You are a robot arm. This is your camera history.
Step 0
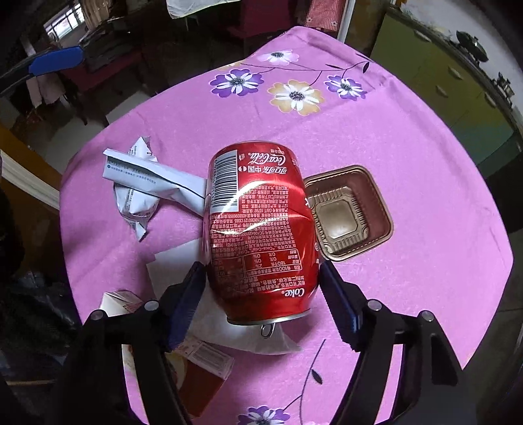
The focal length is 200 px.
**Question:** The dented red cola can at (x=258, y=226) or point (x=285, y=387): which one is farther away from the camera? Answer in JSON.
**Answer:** {"answer": "point (x=285, y=387)"}

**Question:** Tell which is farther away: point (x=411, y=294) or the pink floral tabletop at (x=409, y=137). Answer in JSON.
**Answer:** {"answer": "pink floral tabletop at (x=409, y=137)"}

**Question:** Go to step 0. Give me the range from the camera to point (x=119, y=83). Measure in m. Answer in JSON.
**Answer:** {"answer_m": 1.20}

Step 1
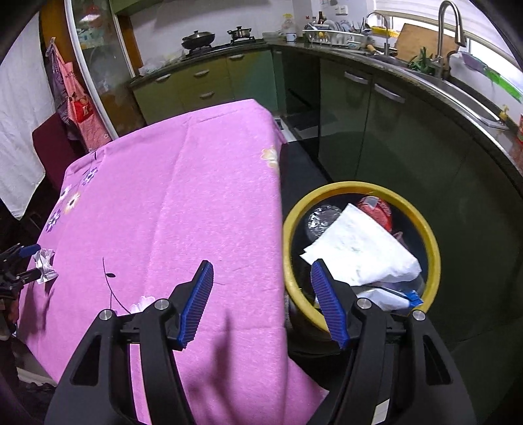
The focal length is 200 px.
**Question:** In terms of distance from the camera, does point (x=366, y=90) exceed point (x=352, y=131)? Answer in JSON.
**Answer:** {"answer": false}

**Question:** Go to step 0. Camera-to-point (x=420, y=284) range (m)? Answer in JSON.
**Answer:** {"answer_m": 0.15}

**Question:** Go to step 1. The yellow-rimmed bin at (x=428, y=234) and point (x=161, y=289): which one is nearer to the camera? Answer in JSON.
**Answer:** {"answer": "point (x=161, y=289)"}

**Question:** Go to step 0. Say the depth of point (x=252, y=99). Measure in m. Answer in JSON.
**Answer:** {"answer_m": 0.22}

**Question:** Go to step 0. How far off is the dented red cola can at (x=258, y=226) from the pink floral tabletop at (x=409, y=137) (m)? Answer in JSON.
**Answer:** {"answer_m": 0.25}

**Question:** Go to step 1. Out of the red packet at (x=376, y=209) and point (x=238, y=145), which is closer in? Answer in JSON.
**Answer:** {"answer": "red packet at (x=376, y=209)"}

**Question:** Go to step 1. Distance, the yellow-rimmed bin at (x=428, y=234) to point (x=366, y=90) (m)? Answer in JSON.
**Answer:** {"answer_m": 0.59}

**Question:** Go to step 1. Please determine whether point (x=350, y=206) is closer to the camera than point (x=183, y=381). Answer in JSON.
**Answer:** {"answer": false}

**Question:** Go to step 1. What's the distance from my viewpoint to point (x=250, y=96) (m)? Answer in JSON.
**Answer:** {"answer_m": 1.63}

